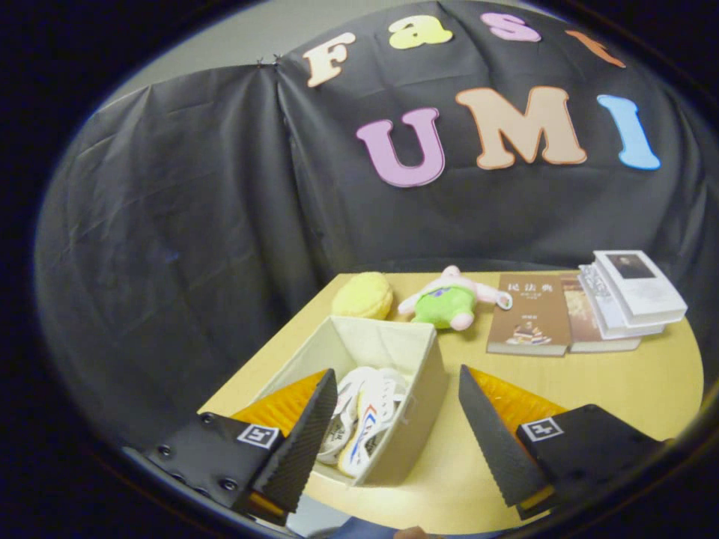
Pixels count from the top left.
Estimate how far from the lens the spot at 454,108 is.
(1) 33.4 centimeters
(2) 58.1 centimeters
2

How far is the spot at 607,276 from me, looking through this camera?
(1) 156.9 centimeters
(2) 33.7 centimeters
(3) 338.3 centimeters
(4) 72.8 centimeters
2

Can you tell me whether the spot at 383,158 or the spot at 332,361 is closer to the camera?
(1) the spot at 332,361
(2) the spot at 383,158
1

Guess how far the spot at 216,355 is from the lens.
(1) 78.6 centimeters
(2) 132.7 centimeters
1

From the camera's viewpoint, is the spot at 432,454 closer in than the spot at 320,180?
(1) Yes
(2) No
1

Kindly provide the distance between the spot at 332,361 and the spot at 216,355.
(1) 118.1 centimeters
(2) 67.4 centimeters
2

Estimate how far the spot at 383,158 lies from the spot at 607,276 in the physical scene.
(1) 23.4 centimeters
(2) 82.2 centimeters
(3) 43.9 centimeters
2

